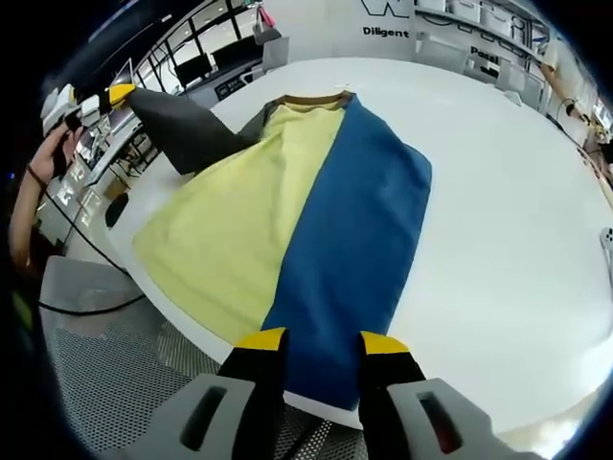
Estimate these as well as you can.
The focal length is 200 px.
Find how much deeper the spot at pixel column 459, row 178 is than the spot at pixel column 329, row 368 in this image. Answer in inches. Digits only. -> 2.9
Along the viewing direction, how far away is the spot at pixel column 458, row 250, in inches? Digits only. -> 6.0
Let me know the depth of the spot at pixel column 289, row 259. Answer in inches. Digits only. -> 6.8
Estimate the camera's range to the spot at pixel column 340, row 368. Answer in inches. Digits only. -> 4.7
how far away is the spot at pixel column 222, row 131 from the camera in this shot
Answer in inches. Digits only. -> 9.8
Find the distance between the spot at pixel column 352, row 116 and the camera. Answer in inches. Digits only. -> 10.7
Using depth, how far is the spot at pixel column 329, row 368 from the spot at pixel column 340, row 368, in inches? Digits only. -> 0.3
